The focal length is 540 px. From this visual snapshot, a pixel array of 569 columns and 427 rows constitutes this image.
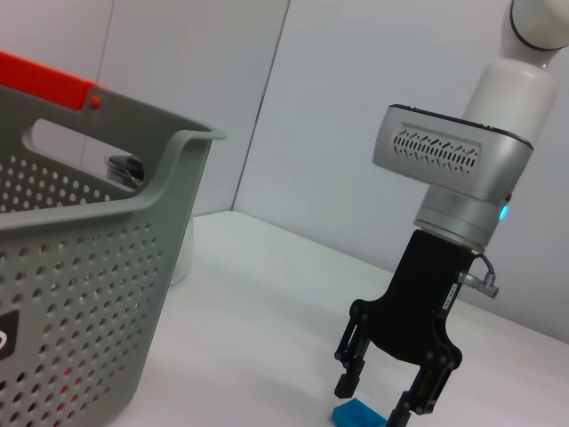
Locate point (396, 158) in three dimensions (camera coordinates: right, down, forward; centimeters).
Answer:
(8.1, -4.0, 37.3)

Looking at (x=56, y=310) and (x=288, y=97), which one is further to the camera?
(x=288, y=97)

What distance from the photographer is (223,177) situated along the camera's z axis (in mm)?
896

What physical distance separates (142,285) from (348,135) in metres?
0.63

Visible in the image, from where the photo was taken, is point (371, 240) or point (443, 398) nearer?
point (443, 398)

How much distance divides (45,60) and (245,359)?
330 mm

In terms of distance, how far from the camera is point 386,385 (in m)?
0.50

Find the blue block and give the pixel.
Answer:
[359,414]

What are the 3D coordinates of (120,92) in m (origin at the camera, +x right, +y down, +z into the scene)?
(-0.177, -0.140, 0.608)

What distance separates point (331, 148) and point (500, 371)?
16.99 inches

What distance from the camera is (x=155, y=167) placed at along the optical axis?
1.215 ft

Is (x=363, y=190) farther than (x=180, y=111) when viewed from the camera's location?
Yes

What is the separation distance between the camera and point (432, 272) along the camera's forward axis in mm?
368

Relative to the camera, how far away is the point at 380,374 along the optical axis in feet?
1.71

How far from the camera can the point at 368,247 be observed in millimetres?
892

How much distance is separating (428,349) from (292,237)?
553 millimetres

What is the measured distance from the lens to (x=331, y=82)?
879 millimetres

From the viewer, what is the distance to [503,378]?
60.2 centimetres
